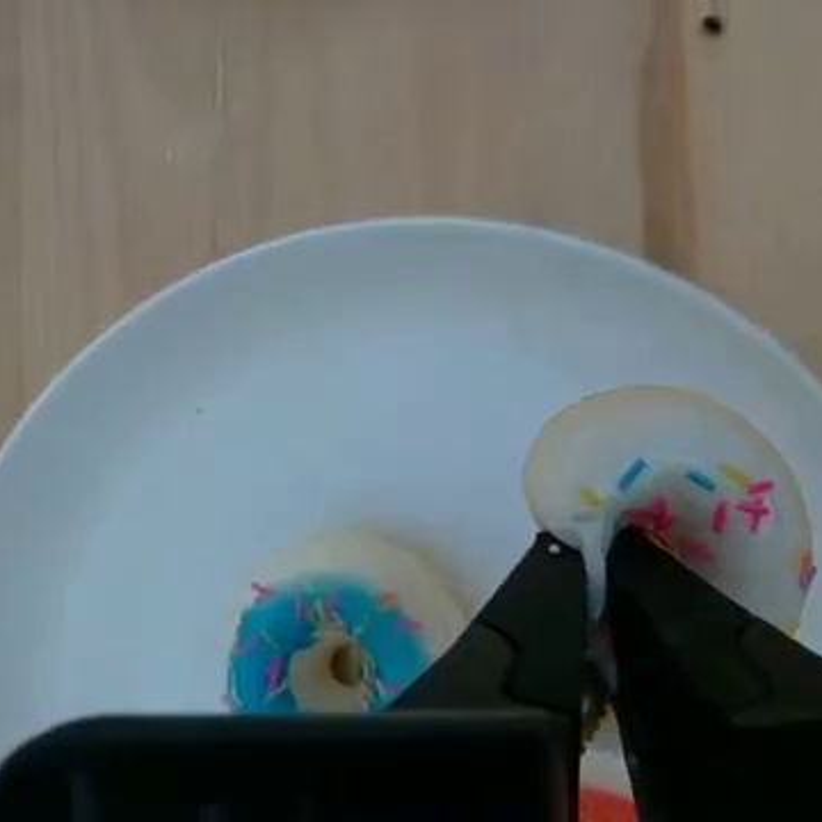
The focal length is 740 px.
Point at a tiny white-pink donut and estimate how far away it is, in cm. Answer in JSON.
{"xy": [674, 508], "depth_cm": 9.8}
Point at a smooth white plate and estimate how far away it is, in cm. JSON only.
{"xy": [234, 434], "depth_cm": 14.2}
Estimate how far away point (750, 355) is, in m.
0.130
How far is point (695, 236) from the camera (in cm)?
15.1
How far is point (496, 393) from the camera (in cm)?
13.8
